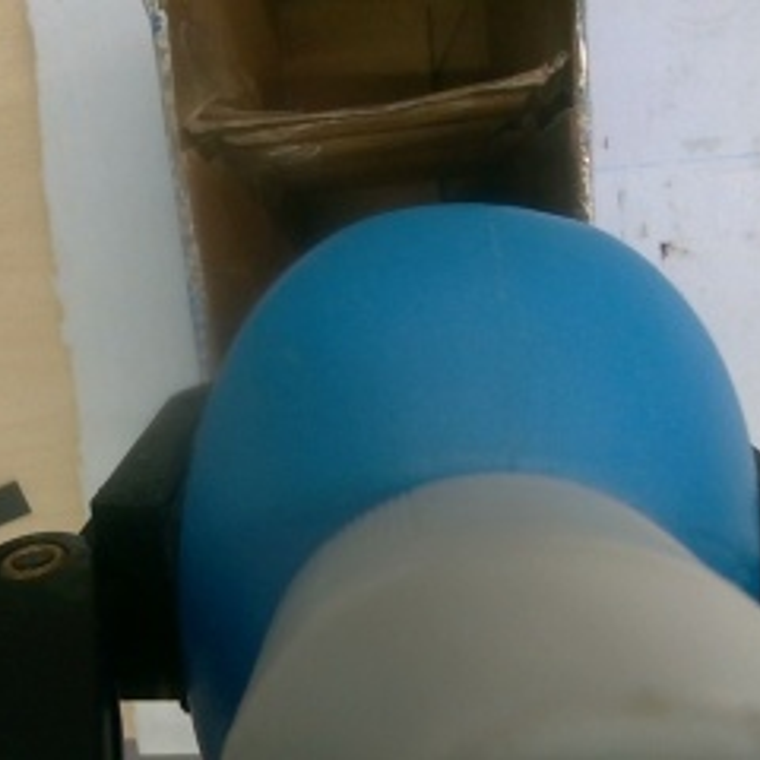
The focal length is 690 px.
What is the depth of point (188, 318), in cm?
35.6
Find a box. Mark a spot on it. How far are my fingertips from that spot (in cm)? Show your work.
Where the fingertips would meet: pixel (413, 426), depth ≈ 11.4 cm
Box: pixel (435, 115), depth ≈ 18.9 cm
Forward = object depth − fingertip depth = 18.9 − 11.4 = 7.5 cm
Right of the fingertips ≈ 1.2 cm
Down from the fingertips ≈ -8.0 cm
Distance = √(forward² + right² + down²) = √(7.5² + 1.2² + (-8.0)²) = 11.0 cm
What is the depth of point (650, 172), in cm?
32.5
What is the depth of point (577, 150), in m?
0.166
